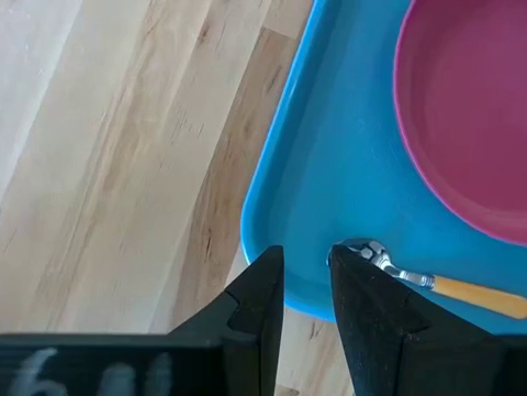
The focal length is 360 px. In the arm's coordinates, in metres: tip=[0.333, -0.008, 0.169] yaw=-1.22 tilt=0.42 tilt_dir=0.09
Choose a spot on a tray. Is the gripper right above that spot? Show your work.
Tray: pixel (338, 188)
Spot straight below the gripper: (268, 238)
Gap right in the picture ≈ 0.059 m
Gap up in the picture ≈ 0.039 m
Picture right, in the arm's axes = (cos(yaw), sin(yaw)) = (cos(-1.22), sin(-1.22)) = (0.344, -0.939)
Picture up, in the arm's axes = (-sin(yaw), cos(yaw)) = (0.939, 0.344)
Move = gap right × picture right + gap up × picture up = 0.059 × (0.344, -0.939) + 0.039 × (0.939, 0.344) = (0.057, -0.042) m
New position = tip + move = (0.333, -0.008) + (0.057, -0.042) = (0.390, -0.050) m
Length of the move = √(0.057² + (-0.042)²) = 0.071 m
Lined up (within 0.02 m)? 0.071 ≥ 0.02, so no
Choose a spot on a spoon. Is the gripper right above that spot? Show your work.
Spoon: pixel (500, 301)
Spot straight below the gripper: (268, 238)
Gap right in the picture ≈ 0.202 m
Gap up in the picture ≈ -0.058 m
Picture right, in the arm's axes = (cos(yaw), sin(yaw)) = (cos(-1.22), sin(-1.22)) = (0.344, -0.939)
Picture up, in the arm's axes = (-sin(yaw), cos(yaw)) = (0.939, 0.344)
Move = gap right × picture right + gap up × picture up = 0.202 × (0.344, -0.939) + (-0.058) × (0.939, 0.344) = (0.015, -0.210) m
New position = tip + move = (0.333, -0.008) + (0.015, -0.210) = (0.348, -0.218) m
Length of the move = √(0.015² + (-0.210)²) = 0.211 m
Lined up (within 0.02 m)? 0.211 ≥ 0.02, so no
